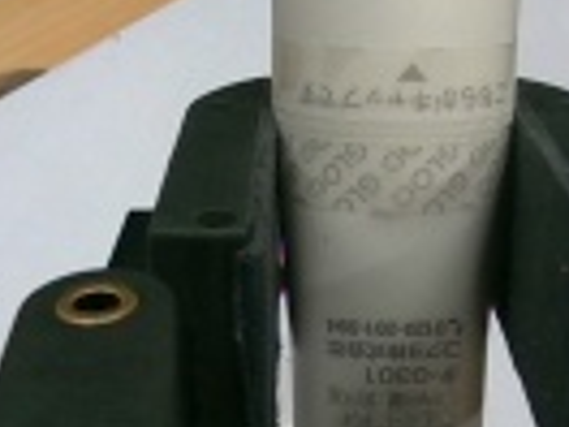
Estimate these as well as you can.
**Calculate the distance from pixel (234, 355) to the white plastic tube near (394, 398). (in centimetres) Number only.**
2.7

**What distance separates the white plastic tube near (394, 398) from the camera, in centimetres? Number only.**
10.1

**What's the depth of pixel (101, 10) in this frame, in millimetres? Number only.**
507

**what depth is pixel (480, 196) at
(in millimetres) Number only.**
96

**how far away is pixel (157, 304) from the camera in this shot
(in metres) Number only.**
0.076

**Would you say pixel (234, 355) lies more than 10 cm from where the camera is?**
No

